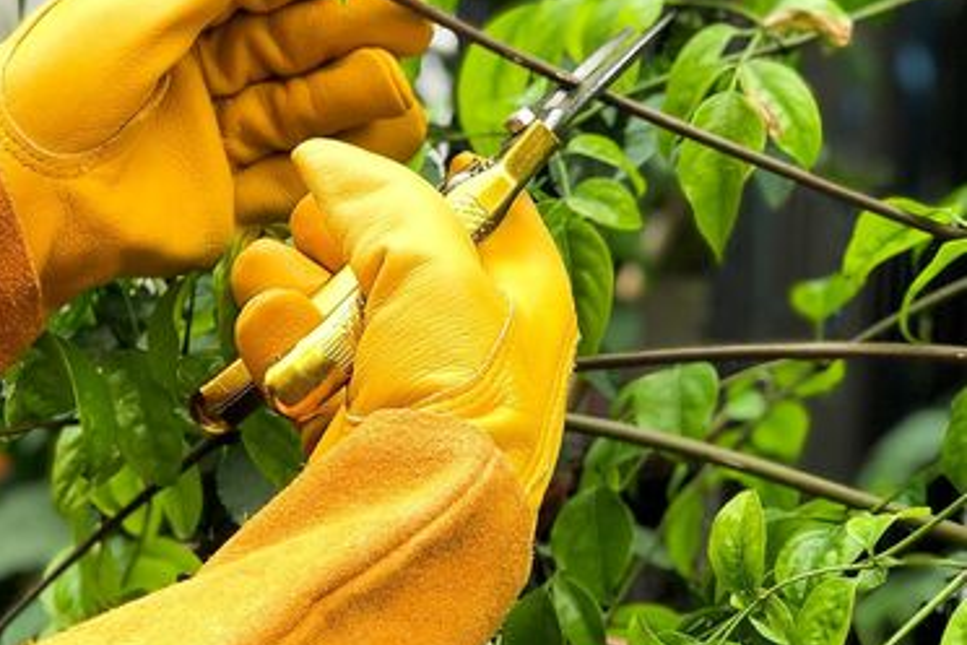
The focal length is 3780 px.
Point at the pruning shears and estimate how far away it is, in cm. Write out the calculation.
Location: (469, 206)
Opposite edges: (209, 430), (666, 19)
Span in pixels = √((666 - 209)² + (430 - 19)²) = 615 px
Physical span ≈ 19.2 cm
Depth = focal length × physical span / span in pixels = 3780 × 19.2 / 615 = 118.0 cm
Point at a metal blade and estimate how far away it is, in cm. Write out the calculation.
Location: (599, 74)
Opposite edges: (547, 120), (666, 16)
Span in pixels = √((666 - 547)² + (120 - 16)²) = 158 px
Physical span ≈ 5.1 cm
Depth = focal length × physical span / span in pixels = 3780 × 5.1 / 158 = 122.0 cm
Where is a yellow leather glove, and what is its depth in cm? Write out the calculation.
Location: (183, 102)
Opposite edges: (6, 180), (401, 9)
Span in pixels = √((401 - 6)² + (180 - 9)²) = 430 px
Physical span ≈ 14.3 cm
Depth = focal length × physical span / span in pixels = 3780 × 14.3 / 430 = 125.7 cm
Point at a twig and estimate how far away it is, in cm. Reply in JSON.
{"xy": [76, 557], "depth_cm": 142.2}
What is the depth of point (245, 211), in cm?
130.7
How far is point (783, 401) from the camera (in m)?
1.604
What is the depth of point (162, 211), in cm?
126.1
